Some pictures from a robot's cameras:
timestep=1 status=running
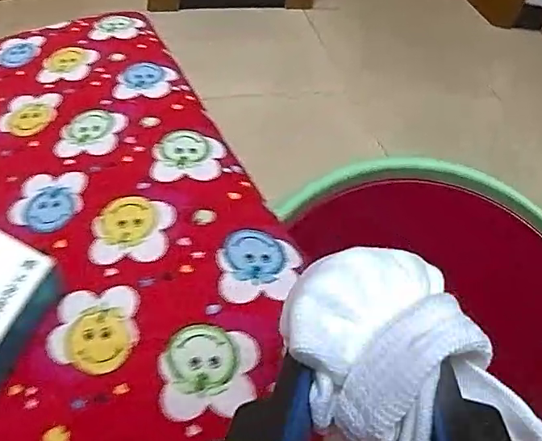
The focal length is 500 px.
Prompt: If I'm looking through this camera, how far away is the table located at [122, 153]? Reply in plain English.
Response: About 24.4 centimeters.

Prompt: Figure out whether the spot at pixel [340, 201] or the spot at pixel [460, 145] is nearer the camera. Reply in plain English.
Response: Pretty sure it's the spot at pixel [340, 201].

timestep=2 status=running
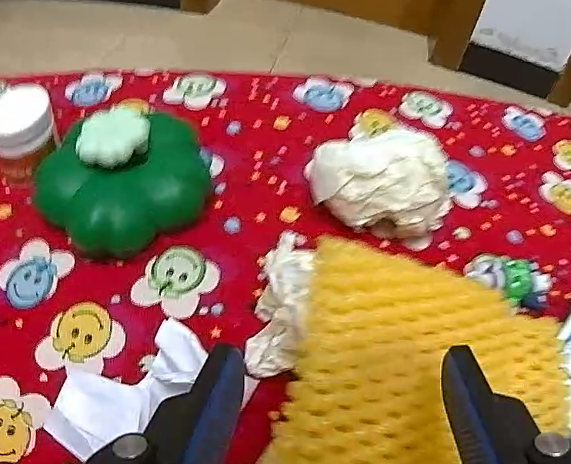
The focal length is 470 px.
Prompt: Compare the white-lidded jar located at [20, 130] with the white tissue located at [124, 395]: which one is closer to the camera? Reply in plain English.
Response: The white tissue, it seems.

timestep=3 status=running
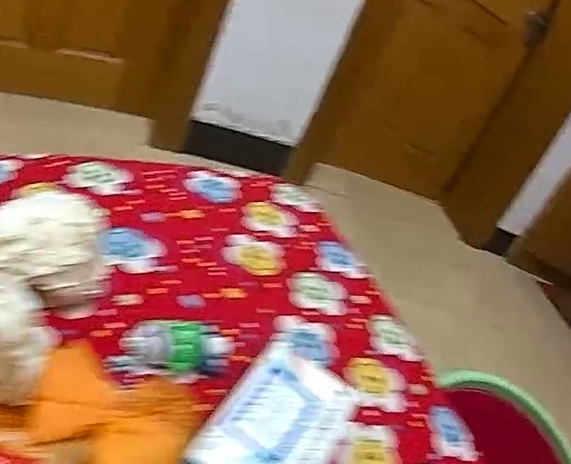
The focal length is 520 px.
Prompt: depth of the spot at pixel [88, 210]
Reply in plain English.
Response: Depth: 23.4 centimeters.

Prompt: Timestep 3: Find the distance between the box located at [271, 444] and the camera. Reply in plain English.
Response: Maybe 19.9 centimeters.

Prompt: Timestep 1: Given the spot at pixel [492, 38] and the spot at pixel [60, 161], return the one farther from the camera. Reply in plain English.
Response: The spot at pixel [492, 38] is the more distant one.

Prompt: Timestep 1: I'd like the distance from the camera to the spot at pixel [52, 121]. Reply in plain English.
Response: Close to 25.7 centimeters.

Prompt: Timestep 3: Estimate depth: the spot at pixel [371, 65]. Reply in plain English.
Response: 182.6 centimeters from the camera.

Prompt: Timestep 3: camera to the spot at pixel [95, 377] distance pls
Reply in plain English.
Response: 18.5 centimeters, roughly.

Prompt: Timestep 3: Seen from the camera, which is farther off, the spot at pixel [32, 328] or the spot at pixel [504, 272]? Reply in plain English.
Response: The more distant is the spot at pixel [504, 272].

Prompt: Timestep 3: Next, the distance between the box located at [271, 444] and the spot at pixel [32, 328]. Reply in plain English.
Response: ~10.6 centimeters

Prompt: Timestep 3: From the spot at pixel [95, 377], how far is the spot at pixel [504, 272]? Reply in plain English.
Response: roughly 219.4 centimeters

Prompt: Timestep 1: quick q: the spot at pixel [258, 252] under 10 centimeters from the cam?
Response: no

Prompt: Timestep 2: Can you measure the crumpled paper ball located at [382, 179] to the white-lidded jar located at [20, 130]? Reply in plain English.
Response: approx 18.5 centimeters

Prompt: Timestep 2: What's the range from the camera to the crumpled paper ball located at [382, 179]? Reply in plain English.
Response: 21.3 centimeters or so.

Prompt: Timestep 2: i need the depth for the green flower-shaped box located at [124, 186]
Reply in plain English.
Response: The camera is 21.7 centimeters from the green flower-shaped box located at [124, 186].

